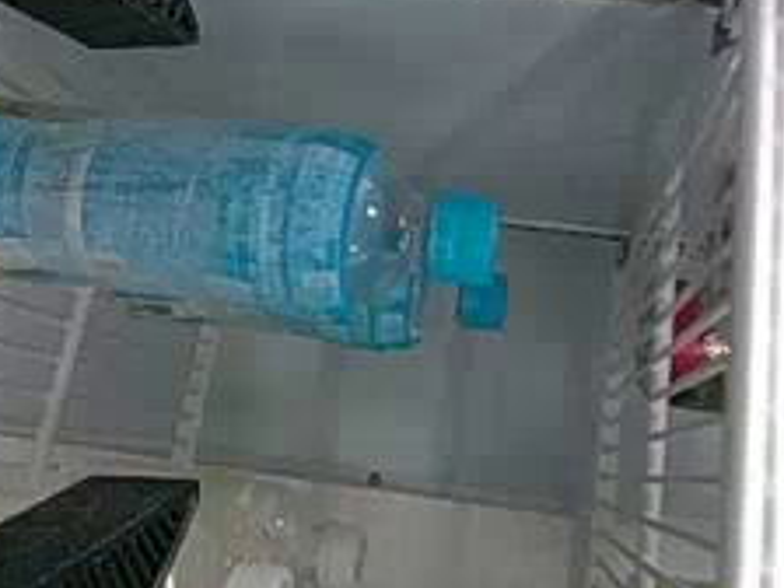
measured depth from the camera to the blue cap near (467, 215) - 25 centimetres
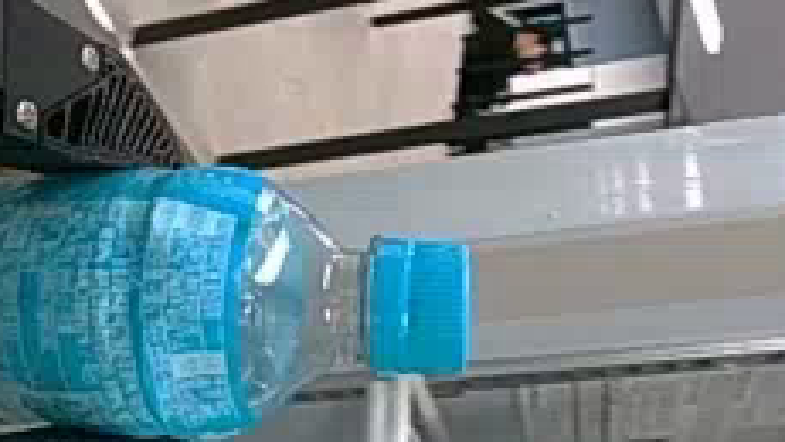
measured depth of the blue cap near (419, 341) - 16 centimetres
